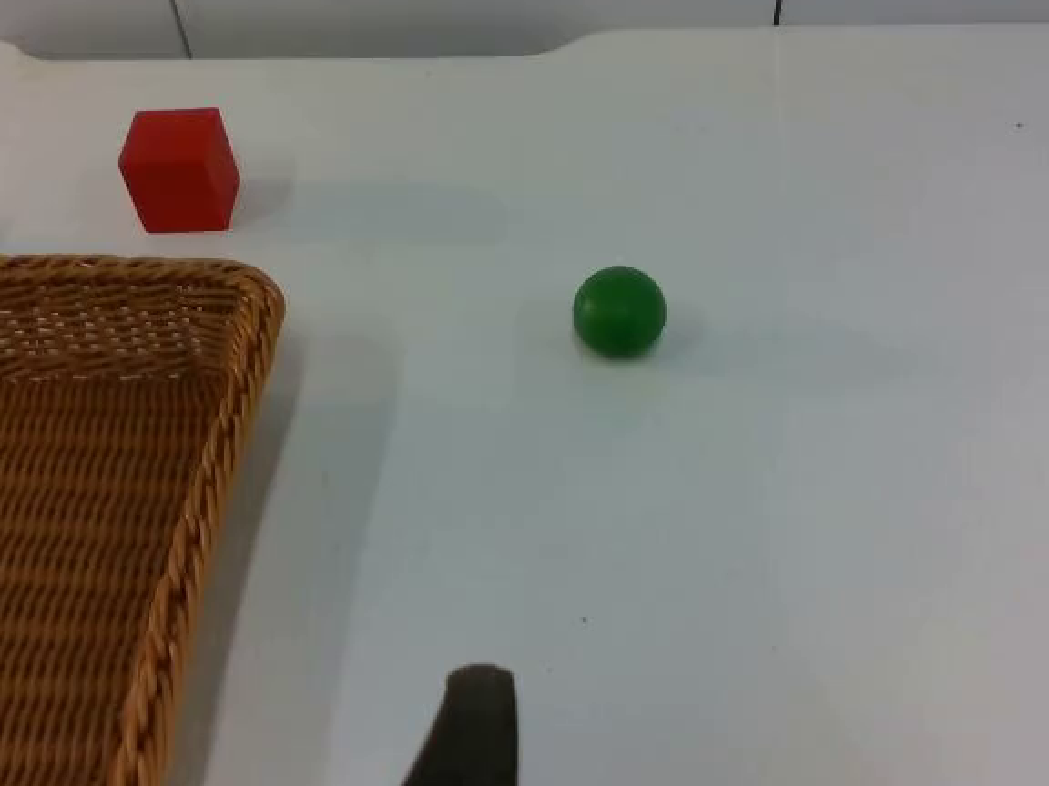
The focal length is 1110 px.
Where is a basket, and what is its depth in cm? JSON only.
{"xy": [239, 395], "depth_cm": 46.0}
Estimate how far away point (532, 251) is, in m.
0.597
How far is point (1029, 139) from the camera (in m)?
0.625
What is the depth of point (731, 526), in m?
0.471
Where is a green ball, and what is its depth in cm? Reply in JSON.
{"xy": [621, 312], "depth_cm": 51.5}
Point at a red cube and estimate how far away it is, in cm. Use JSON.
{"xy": [179, 168], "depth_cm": 59.7}
